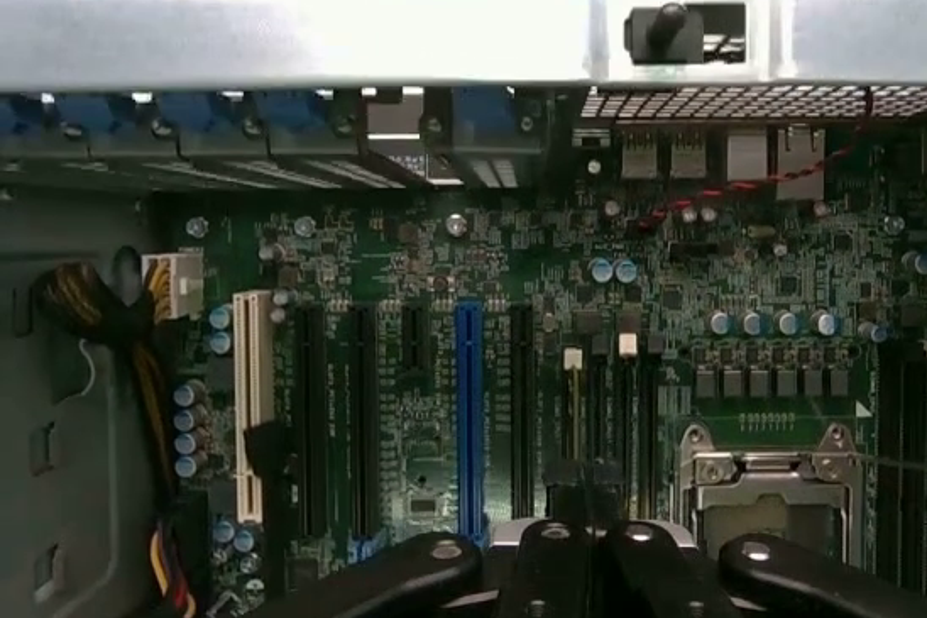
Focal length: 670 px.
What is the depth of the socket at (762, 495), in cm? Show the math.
True size: about 7.4 cm
Endpoints: (679, 495), (863, 495)
Size in pixels = 863 - 679 = 184 px
Distance = focal length * true size / size in pixels = 670 * 7.4 / 184 = 26.9 cm
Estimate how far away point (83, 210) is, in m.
0.217
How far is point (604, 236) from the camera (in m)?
0.258
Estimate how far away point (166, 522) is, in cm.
23.4
